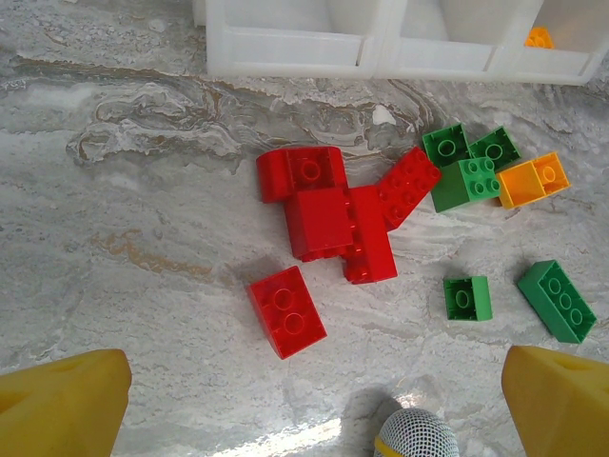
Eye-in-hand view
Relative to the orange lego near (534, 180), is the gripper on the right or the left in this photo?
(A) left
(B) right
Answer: (A) left
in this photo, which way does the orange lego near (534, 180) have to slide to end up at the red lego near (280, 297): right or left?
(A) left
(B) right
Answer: (A) left
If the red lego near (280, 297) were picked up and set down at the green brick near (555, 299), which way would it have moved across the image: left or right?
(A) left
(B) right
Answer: (B) right
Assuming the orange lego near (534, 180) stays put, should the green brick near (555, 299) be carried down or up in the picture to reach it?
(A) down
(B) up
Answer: (B) up
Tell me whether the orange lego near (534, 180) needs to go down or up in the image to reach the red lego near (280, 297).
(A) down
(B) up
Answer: (A) down
